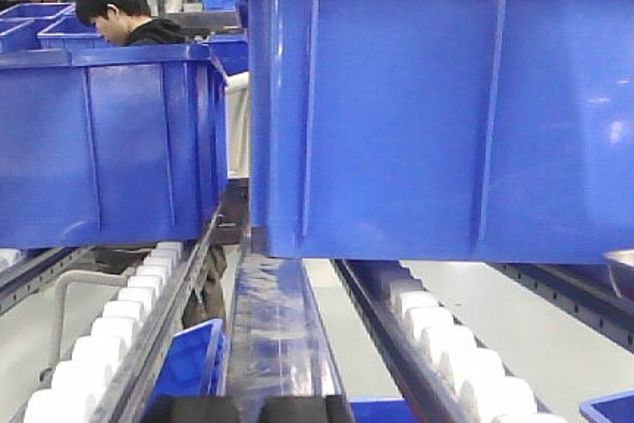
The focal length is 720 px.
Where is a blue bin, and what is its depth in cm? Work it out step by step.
Pixel: (25, 150)
Edges: (12, 53), (22, 247)
Size in pixels = √((22 − 12)² + (247 − 53)²) = 194 px
Physical size ≈ 17.0 cm
Depth = focal length × physical size ÷ size in pixels = 720 × 17.0 ÷ 194 = 63.1 cm
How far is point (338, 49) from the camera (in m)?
0.41
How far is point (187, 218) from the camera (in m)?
0.67
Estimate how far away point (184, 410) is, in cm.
9.8
